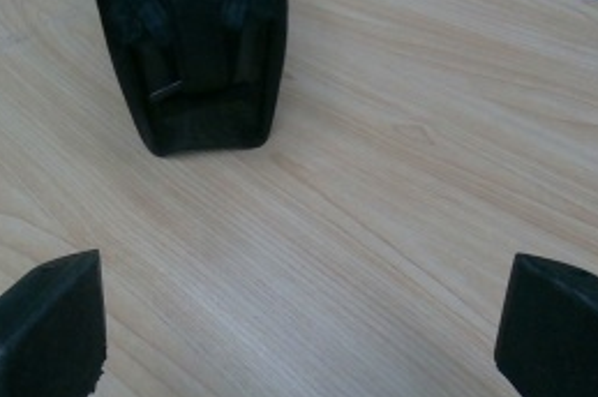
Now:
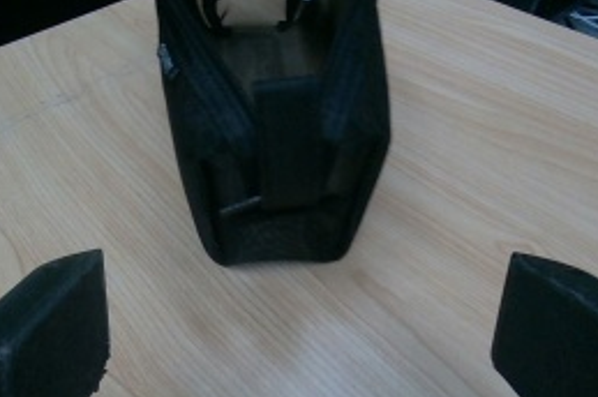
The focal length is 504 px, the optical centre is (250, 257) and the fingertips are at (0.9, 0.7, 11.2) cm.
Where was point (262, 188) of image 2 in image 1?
[180, 72]
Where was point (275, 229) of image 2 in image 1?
[201, 119]
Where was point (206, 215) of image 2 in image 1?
[140, 105]
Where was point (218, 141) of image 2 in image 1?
[140, 32]
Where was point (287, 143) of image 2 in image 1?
[196, 27]
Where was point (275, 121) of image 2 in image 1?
[184, 9]
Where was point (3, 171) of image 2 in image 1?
out of view
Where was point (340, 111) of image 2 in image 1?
[240, 2]
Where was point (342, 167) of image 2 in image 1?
[248, 53]
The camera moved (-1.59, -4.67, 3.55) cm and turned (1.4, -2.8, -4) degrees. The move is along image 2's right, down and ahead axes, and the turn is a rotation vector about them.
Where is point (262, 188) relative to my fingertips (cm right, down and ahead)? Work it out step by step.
Same point in image 1: (180, 72)
Lens distortion: small
Corrected for the turn = (180, 72) rotated by (-1.4, 2.8, 4) degrees = (218, 83)
Shift in y = 83 - 188 = -105 px
Pixels from centre = 83 - 257 = -174 px
Depth = (focal length · move down - pixels from centre · move ahead) / shift = (504 · (-4.67) - (-174) · 3.55) / (-105) = (-2353.68 - (-617.7)) / (-105) = -1735.98 / (-105) = 16.5 cm
Right of the camera = (x - centre x) · depth / focal length = (262 - 250) · 16.5 / 504 = 0.4 cm
Down from the camera = (y - centre y) · depth / focal length = (188 - 257) · 16.5 / 504 = -2.3 cm
Offset = (right, down, depth) - fingertips = (0.4, -2.3, 16.5) - (0.9, 0.7, 11.2) = (-0.5, -3.0, 5.3) cm
If I closed now, would that point be between the fingertips? no
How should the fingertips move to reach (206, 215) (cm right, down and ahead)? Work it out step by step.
Same point in image 1: (140, 105)
Lens distortion: small
Corrected for the turn = (140, 105) rotated by (-1.4, 2.8, 4) degrees = (176, 113)
Shift in y = 113 - 215 = -102 px
Pixels from centre = 113 - 257 = -144 px
Depth = (focal length · move down - pixels from centre · move ahead) / shift = (504 · (-4.67) - (-144) · 3.55) / (-102) = (-2353.68 - (-511.2)) / (-102) = -1842.48 / (-102) = 18.1 cm
Right of the camera = (x - centre x) · depth / focal length = (206 - 250) · 18.1 / 504 = -1.6 cm
Down from the camera = (y - centre y) · depth / focal length = (215 - 257) · 18.1 / 504 = -1.5 cm
Offset = (right, down, depth) - fingertips = (-1.6, -1.5, 18.1) - (0.9, 0.7, 11.2) = (-2.5, -2.2, 6.9) cm
If I closed now, would that point be between the fingertips? no
